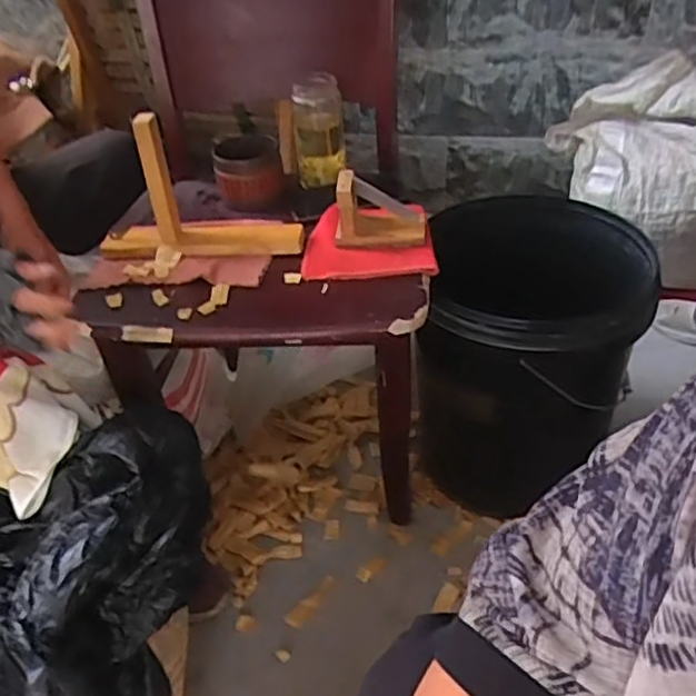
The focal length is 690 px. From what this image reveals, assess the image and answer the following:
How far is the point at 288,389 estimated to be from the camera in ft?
4.363

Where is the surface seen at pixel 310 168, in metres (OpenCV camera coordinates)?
(-0.055, -0.266, 1.015)

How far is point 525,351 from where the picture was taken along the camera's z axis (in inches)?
32.18

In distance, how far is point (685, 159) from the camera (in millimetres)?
1279

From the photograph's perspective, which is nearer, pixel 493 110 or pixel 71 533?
pixel 71 533

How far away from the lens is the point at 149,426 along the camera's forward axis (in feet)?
2.478

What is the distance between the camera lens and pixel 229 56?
1.021m

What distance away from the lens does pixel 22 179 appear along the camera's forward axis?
3.723 feet

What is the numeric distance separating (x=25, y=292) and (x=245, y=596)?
56.3 centimetres

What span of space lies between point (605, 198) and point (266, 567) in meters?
0.931

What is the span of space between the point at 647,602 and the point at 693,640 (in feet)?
0.067

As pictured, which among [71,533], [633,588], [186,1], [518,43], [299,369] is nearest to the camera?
[633,588]

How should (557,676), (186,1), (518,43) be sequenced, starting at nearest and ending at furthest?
(557,676) < (186,1) < (518,43)

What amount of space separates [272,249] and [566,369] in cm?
39.4

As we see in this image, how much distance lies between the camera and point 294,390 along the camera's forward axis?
4.369 feet

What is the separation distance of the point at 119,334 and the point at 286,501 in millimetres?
442

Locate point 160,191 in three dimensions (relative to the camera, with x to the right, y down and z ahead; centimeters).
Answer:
(-23.5, -19.6, 85.9)

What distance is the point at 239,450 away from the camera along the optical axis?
117.7cm

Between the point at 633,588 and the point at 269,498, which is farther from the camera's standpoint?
the point at 269,498

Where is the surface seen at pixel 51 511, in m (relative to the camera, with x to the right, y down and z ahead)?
(-0.322, 0.178, 0.745)

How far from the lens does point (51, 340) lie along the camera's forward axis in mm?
677

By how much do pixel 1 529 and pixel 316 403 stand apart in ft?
2.094

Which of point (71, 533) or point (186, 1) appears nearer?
point (71, 533)
